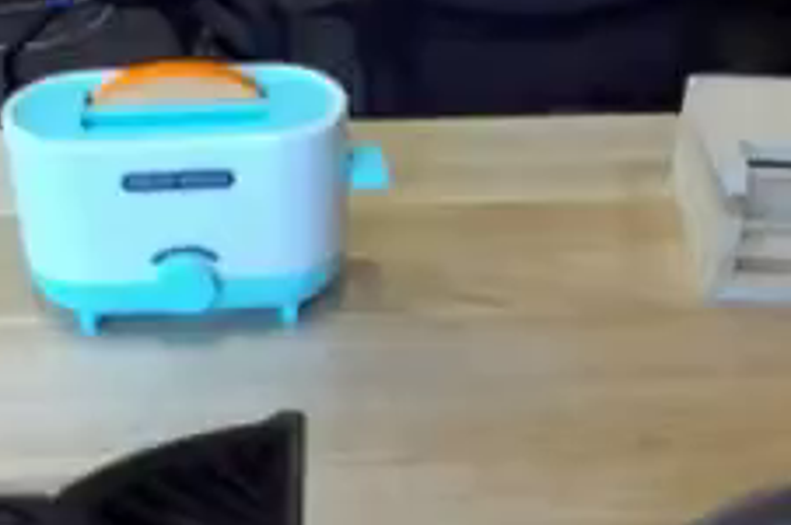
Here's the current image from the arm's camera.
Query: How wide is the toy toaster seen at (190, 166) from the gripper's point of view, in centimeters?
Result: 10.2 cm
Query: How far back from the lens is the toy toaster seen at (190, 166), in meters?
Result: 0.493 m.
